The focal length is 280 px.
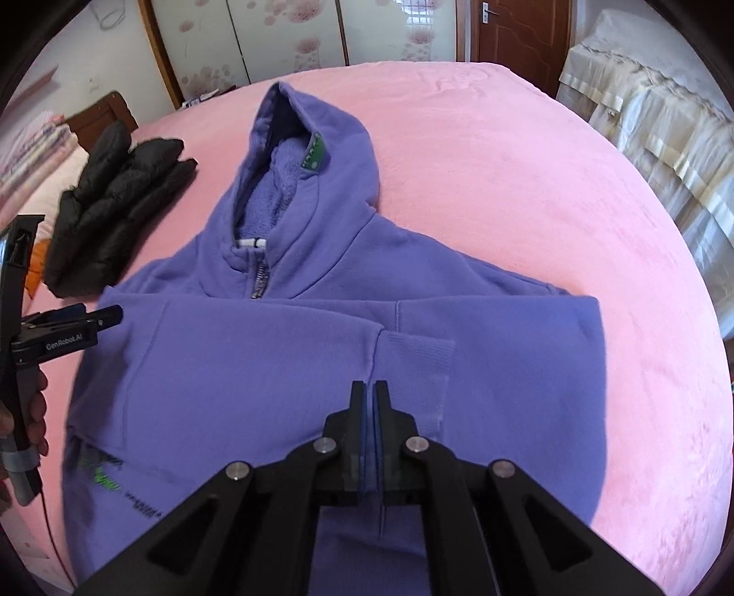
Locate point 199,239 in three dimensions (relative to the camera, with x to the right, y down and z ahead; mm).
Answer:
(-178, -80, 253)

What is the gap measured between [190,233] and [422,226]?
280 millimetres

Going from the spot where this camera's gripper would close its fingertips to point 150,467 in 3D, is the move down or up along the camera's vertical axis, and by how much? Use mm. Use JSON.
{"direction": "down", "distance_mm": 73}

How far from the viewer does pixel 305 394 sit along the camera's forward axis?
6.09 inches

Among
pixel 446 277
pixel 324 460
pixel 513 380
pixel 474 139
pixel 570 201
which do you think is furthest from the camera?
pixel 474 139

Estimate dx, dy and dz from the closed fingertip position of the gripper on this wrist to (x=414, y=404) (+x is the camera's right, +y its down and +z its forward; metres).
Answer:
(0.024, 0.013, 0.019)

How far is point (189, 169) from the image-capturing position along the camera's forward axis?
1.177ft

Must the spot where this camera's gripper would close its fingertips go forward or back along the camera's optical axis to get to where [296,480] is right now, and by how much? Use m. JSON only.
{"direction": "back", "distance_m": 0.066}

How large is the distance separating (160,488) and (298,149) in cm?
36.3

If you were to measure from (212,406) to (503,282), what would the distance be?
0.721ft

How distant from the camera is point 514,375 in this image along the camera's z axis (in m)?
0.148

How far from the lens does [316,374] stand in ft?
0.527

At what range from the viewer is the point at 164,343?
0.610 ft

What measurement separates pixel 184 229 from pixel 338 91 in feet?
1.810

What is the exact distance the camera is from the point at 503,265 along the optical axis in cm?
20.9

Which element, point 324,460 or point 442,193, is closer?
point 324,460

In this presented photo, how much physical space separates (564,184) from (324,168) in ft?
0.958

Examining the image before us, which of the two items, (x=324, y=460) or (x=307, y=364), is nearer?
(x=324, y=460)

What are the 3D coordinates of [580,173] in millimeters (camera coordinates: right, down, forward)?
(294, -197, 269)

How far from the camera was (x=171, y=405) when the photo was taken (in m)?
0.157

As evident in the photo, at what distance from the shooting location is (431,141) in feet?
1.074

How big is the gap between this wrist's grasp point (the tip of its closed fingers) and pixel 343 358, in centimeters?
4.0

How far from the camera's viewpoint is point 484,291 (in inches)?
7.32

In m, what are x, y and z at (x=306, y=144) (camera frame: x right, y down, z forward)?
(-0.075, -0.208, 0.291)

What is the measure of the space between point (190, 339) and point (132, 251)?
273 mm

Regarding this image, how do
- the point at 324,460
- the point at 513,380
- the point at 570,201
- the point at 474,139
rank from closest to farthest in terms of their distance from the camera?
the point at 324,460 → the point at 513,380 → the point at 570,201 → the point at 474,139
